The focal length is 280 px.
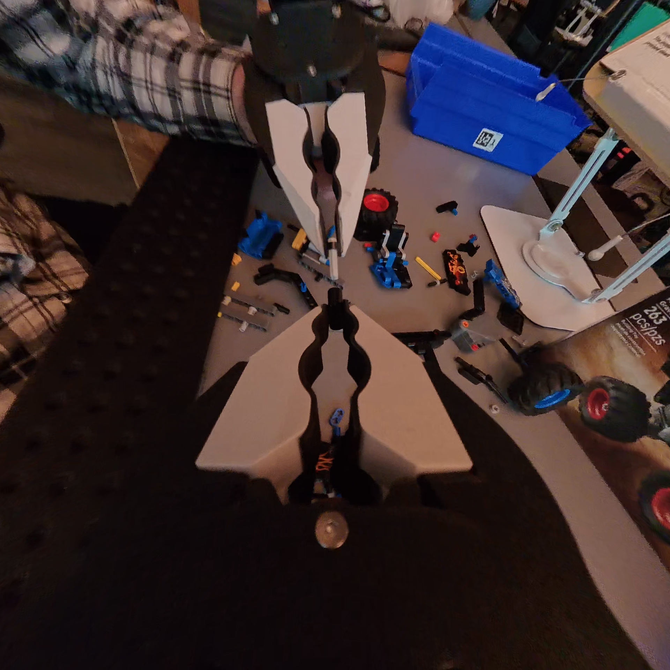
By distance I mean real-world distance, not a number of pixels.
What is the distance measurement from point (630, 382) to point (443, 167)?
41.8cm

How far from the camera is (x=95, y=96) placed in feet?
1.000

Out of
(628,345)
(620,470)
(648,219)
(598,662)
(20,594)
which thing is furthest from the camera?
(648,219)

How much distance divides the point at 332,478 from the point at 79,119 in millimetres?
2012

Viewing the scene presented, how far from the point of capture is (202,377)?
8.54 inches

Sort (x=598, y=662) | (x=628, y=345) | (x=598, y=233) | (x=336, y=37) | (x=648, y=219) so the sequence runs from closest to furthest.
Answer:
(x=598, y=662) → (x=336, y=37) → (x=628, y=345) → (x=598, y=233) → (x=648, y=219)

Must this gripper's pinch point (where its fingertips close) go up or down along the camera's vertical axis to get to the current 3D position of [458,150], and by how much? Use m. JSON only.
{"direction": "up", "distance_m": 0.330}

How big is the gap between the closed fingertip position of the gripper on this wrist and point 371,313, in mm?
142

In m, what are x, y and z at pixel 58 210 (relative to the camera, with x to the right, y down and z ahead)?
(-0.353, -0.159, 0.359)

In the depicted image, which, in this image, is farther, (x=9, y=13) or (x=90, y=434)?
(x=9, y=13)

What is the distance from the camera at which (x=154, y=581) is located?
4.3cm

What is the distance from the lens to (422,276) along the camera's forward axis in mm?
337

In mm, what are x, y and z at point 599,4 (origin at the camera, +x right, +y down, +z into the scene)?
(1859, -2325, 1977)

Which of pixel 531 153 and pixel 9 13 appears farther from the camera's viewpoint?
pixel 531 153

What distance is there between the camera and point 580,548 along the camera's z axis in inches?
8.85

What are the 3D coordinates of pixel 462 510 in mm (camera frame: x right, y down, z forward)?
(25, 35, 56)

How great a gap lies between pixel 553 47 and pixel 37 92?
3.079 metres

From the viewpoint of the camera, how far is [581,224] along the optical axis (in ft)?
1.665

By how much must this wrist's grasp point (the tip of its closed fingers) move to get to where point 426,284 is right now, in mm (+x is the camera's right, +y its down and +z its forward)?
(108, -44, 178)

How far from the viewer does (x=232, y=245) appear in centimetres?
26.8

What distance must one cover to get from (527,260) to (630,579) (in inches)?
13.61

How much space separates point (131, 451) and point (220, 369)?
0.253 ft

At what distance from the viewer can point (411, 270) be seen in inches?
13.21

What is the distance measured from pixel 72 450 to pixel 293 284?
0.199 meters

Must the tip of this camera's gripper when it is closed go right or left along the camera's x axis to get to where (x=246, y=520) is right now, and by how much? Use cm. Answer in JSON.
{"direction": "left", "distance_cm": 1.6}

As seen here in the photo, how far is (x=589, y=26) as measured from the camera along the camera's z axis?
2060 millimetres

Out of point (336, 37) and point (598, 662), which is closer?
point (598, 662)
